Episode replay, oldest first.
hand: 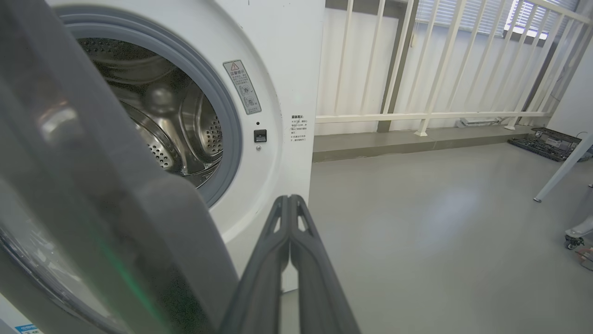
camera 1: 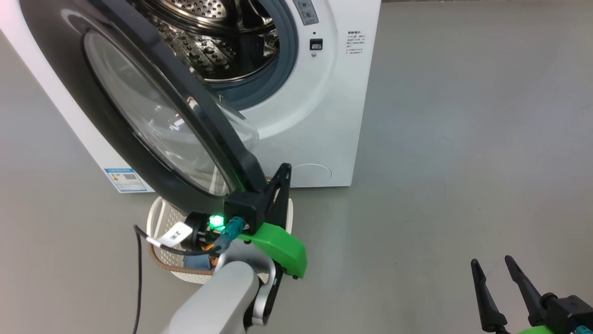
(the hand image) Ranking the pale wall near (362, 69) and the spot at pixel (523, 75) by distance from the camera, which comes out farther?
spot at pixel (523, 75)
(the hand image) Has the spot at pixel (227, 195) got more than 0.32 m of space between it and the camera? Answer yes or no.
yes
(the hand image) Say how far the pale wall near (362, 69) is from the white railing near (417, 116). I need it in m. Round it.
0.5
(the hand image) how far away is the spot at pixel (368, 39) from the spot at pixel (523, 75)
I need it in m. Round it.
1.3
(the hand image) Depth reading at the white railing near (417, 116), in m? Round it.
1.5
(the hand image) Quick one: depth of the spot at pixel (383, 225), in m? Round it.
0.9
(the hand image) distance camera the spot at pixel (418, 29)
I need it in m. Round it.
1.3
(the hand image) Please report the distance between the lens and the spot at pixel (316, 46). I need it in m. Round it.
0.3
